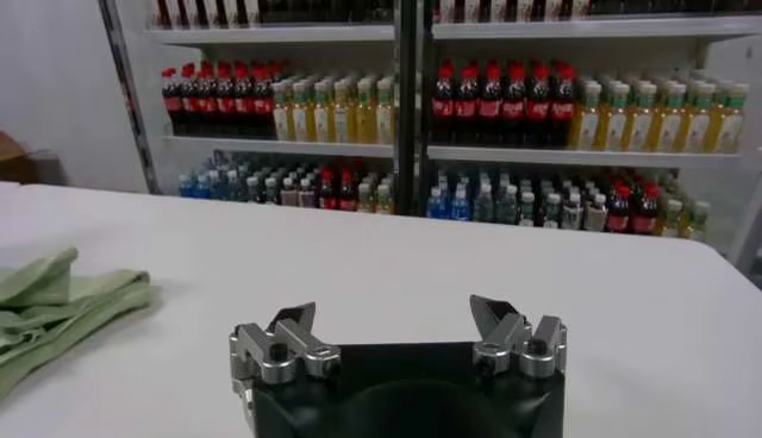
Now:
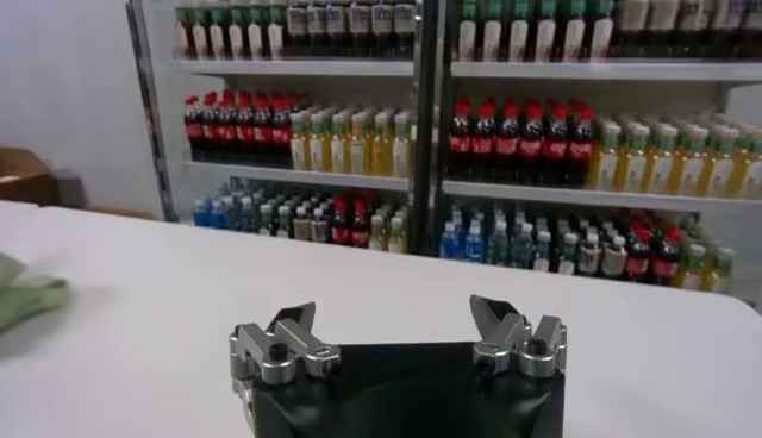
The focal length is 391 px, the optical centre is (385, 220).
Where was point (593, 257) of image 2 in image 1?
[576, 216]
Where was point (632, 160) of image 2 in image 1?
[613, 118]
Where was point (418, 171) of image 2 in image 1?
[402, 138]
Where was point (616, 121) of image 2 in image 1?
[597, 80]
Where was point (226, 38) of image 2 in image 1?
[200, 6]
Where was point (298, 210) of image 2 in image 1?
[284, 181]
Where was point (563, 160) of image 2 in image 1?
[546, 121]
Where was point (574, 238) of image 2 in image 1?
[557, 198]
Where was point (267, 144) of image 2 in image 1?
[249, 115]
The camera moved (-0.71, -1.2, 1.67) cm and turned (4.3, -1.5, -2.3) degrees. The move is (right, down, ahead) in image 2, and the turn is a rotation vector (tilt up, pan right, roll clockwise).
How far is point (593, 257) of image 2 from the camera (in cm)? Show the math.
Same point in image 1: (576, 216)
Lens distortion: small
With the camera's turn undone = (576, 216) rotated by (-4.3, 1.5, 2.3) degrees = (589, 254)
Disparity in x = 589 - 593 = -4 px, too small to triangulate
Estimated depth ~ 119.8 cm
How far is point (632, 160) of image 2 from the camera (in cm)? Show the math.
Same point in image 1: (613, 118)
Lens distortion: small
With the camera's turn undone = (613, 118) rotated by (-4.3, 1.5, 2.3) degrees = (627, 157)
Disparity in x = 627 - 632 = -5 px, too small to triangulate
Estimated depth ~ 111.1 cm
